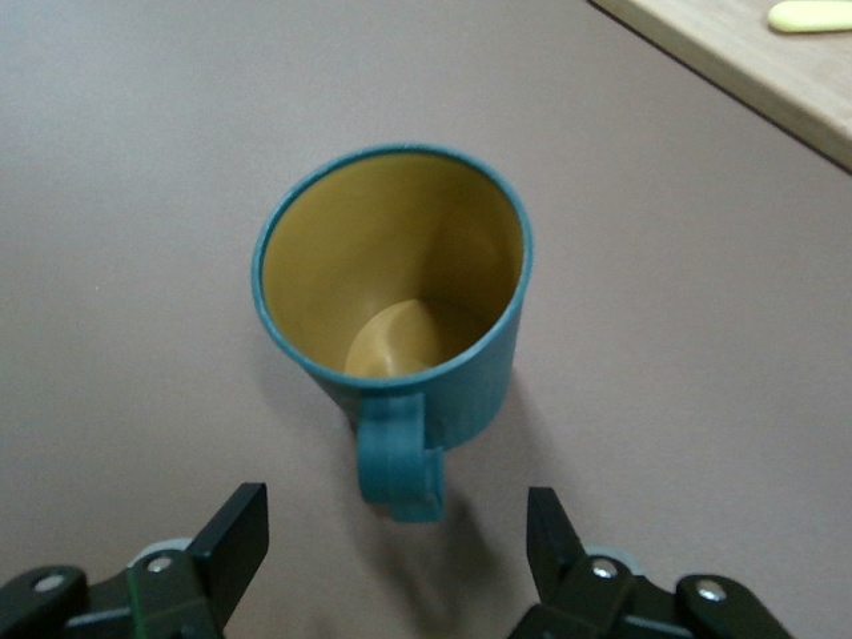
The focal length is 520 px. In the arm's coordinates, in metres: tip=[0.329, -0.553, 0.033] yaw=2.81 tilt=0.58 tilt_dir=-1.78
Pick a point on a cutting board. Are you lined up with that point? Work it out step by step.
Cutting board: pixel (794, 79)
Spot straight below the gripper: (397, 520)
Gap right in the image ≈ 0.207 m
Gap up in the image ≈ 0.219 m
Image right, in the arm's axes = (cos(yaw), sin(yaw)) = (cos(2.81), sin(2.81)) = (-0.946, 0.326)
Image up, in the arm's axes = (-sin(yaw), cos(yaw)) = (-0.326, -0.946)
Move = gap right × image right + gap up × image up = 0.207 × (-0.946, 0.326) + 0.219 × (-0.326, -0.946) = (-0.267, -0.140) m
Target = tip + move = (0.329, -0.553) + (-0.267, -0.140) = (0.062, -0.693) m
Distance to move = √((-0.267)² + (-0.140)²) = 0.301 m
Lined up (within 0.02 m)? 0.301 ≥ 0.02, so no
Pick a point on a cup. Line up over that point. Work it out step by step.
Cup: pixel (392, 265)
Spot straight below the gripper: (397, 520)
Gap right in the image ≈ -0.005 m
Gap up in the image ≈ 0.104 m
Image right, in the arm's axes = (cos(yaw), sin(yaw)) = (cos(2.81), sin(2.81)) = (-0.946, 0.326)
Image up, in the arm's axes = (-sin(yaw), cos(yaw)) = (-0.326, -0.946)
Move = gap right × image right + gap up × image up = -0.005 × (-0.946, 0.326) + 0.104 × (-0.326, -0.946) = (-0.029, -0.100) m
Target = tip + move = (0.329, -0.553) + (-0.029, -0.100) = (0.300, -0.653) m
Distance to move = √((-0.029)² + (-0.100)²) = 0.104 m
Lined up before the move (within 0.02 m)? 0.104 ≥ 0.02, so no
